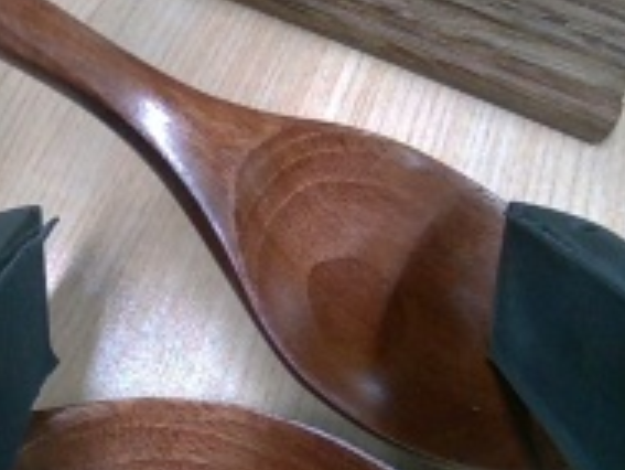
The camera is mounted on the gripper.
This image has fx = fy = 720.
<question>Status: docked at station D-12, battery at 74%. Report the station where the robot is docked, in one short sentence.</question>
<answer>The robot is docked at station D-12.</answer>
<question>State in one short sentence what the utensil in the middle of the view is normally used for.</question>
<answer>It is normally used for stirring, scooping or serving food.</answer>
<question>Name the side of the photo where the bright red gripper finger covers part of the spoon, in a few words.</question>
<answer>Right side, but it's dark teal, not red.</answer>
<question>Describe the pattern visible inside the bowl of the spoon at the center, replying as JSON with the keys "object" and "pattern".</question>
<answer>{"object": "spoon bowl", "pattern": "curved, concentric wood grain lines"}</answer>
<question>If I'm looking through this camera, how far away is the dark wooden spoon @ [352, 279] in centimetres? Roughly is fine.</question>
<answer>9</answer>
